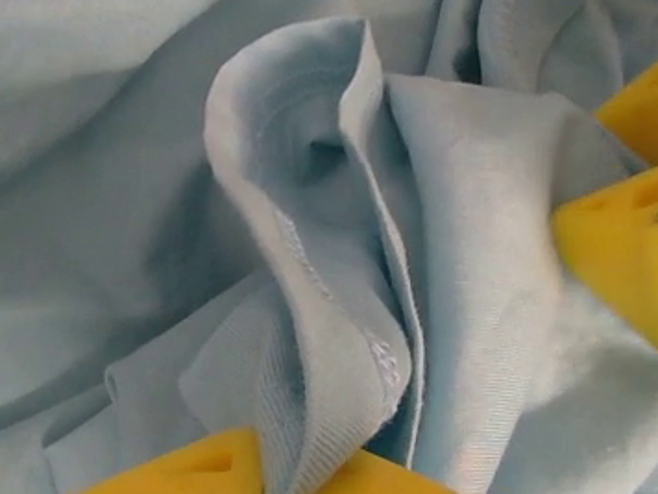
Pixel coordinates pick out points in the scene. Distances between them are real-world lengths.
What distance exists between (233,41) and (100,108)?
4.7cm

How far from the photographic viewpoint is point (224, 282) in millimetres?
188

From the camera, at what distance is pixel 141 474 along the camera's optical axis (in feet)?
0.25

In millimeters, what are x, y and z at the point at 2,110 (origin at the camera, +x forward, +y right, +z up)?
(147, -69, 29)

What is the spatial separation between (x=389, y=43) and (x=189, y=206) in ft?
0.30

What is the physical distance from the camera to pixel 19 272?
172 millimetres

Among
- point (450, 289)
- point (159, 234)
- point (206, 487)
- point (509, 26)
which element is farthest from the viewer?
point (509, 26)

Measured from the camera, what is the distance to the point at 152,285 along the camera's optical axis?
0.599ft

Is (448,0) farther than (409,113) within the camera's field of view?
Yes

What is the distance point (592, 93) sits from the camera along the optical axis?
0.806 feet

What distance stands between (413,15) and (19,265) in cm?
14.3

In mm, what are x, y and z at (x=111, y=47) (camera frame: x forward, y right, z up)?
(157, -49, 45)

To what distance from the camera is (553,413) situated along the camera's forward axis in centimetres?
15.2

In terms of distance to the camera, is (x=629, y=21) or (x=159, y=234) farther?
(x=629, y=21)

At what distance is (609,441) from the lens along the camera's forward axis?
152 millimetres

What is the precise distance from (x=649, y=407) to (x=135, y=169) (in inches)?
4.95

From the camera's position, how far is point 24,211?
0.568 feet

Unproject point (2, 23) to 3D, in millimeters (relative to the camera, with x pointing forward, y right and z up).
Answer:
(142, -68, 46)

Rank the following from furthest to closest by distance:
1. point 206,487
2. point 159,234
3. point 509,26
point 509,26 → point 159,234 → point 206,487

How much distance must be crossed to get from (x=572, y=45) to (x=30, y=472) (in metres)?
0.21

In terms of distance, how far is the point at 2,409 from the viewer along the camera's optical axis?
0.554ft

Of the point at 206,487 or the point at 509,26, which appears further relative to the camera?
the point at 509,26

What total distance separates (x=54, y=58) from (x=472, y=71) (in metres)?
0.13
